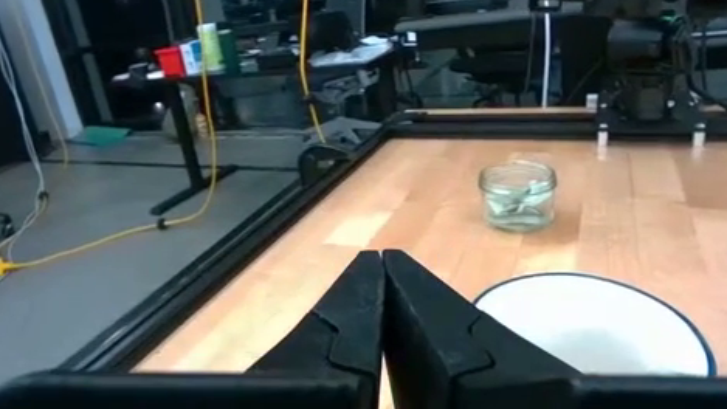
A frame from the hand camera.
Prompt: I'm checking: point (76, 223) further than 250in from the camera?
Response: nope

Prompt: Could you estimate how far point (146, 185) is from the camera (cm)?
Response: 344.5cm

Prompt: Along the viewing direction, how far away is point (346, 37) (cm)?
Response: 240.0cm

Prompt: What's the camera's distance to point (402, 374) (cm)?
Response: 8.5cm

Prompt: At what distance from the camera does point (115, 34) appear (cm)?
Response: 418.3cm

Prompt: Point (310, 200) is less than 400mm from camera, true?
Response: nope

